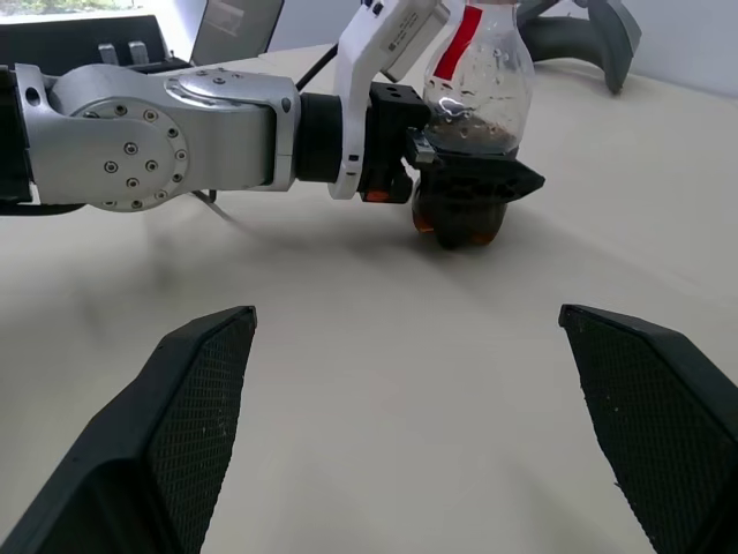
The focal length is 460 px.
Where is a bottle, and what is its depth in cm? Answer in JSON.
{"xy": [480, 72], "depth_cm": 23.2}
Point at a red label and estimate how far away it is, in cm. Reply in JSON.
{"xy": [454, 57], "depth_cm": 23.2}
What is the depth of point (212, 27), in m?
0.952
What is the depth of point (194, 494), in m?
0.068
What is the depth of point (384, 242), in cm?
31.0
